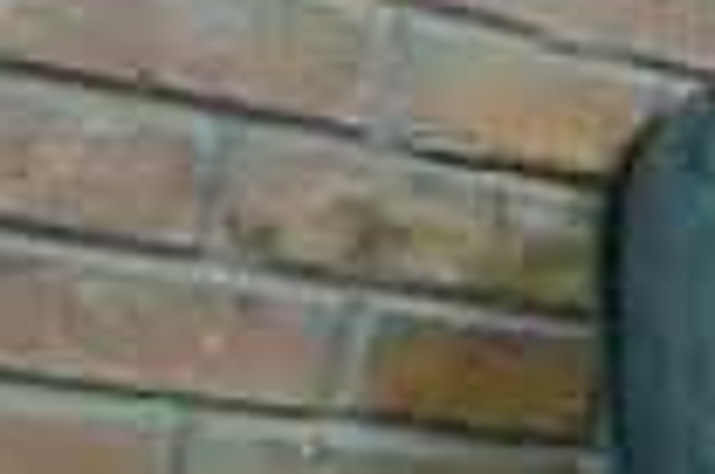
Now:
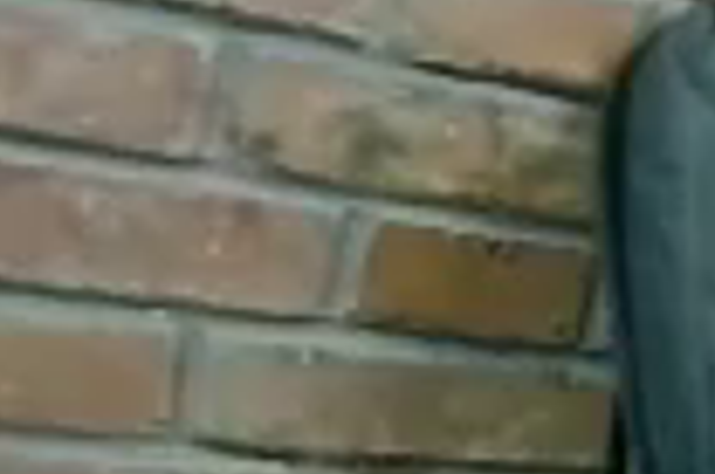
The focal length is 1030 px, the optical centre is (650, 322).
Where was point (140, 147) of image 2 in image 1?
[140, 237]
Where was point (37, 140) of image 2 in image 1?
[37, 230]
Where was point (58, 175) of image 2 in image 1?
[57, 264]
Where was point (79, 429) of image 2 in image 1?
out of view
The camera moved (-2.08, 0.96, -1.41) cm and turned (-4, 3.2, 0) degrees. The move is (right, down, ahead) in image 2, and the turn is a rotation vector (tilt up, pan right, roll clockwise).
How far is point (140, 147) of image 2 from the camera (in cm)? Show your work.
Match in image 1: (140, 237)
Lens distortion: too large to triangulate
Depth ≈ 38.4 cm
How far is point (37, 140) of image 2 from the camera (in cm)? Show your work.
Match in image 1: (37, 230)
Lens distortion: too large to triangulate
Depth ≈ 36.5 cm
